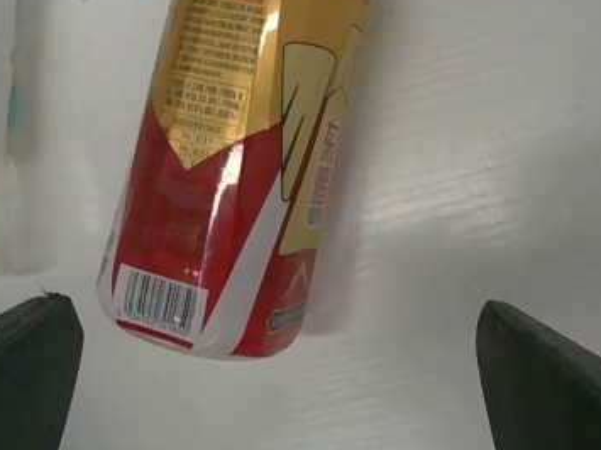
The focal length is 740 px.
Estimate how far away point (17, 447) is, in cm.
11.9
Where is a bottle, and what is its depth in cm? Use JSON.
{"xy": [205, 276], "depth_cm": 23.1}
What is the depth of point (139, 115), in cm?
31.2
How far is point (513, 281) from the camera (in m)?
0.265
